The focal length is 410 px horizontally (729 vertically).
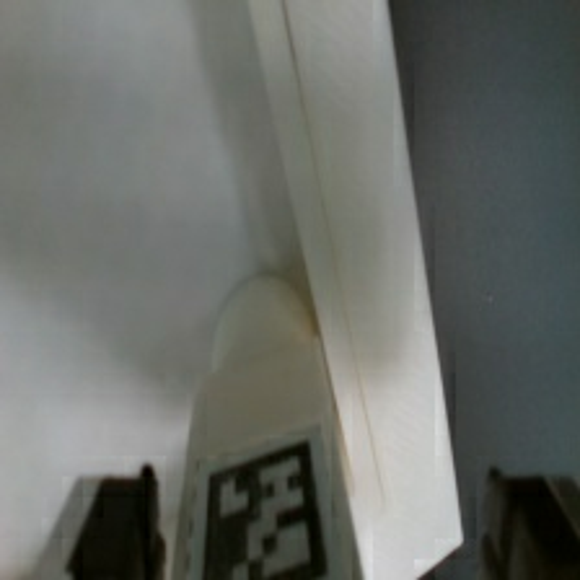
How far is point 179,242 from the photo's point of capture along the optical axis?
0.389ft

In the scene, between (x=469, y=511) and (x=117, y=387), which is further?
(x=469, y=511)

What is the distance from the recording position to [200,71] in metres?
0.109

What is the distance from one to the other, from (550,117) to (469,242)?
31mm

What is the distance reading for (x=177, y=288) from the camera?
0.122m

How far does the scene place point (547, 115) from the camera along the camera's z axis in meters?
0.126

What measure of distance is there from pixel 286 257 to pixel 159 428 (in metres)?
0.052

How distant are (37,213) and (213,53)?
0.055 meters

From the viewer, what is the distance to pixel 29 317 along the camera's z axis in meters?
0.119

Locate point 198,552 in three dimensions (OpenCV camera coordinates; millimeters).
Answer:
(-17, 26, 71)

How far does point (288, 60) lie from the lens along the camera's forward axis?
0.086 m

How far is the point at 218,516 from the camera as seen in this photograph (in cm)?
7.4

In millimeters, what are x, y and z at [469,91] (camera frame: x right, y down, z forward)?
(52, -32, 122)

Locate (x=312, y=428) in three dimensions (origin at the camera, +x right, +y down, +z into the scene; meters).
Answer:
(0.004, 0.016, 0.083)

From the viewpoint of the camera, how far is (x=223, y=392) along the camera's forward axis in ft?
0.310

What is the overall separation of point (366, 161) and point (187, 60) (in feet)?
0.165

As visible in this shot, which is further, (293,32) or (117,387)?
(117,387)

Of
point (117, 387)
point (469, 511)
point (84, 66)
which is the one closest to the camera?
point (84, 66)

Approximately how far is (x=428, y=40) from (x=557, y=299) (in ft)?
0.232

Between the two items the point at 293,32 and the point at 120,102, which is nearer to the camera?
the point at 293,32

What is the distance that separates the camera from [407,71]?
4.65 inches

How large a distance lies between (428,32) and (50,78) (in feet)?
0.335

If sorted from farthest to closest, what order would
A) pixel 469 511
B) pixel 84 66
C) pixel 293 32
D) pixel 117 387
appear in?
pixel 469 511, pixel 117 387, pixel 84 66, pixel 293 32
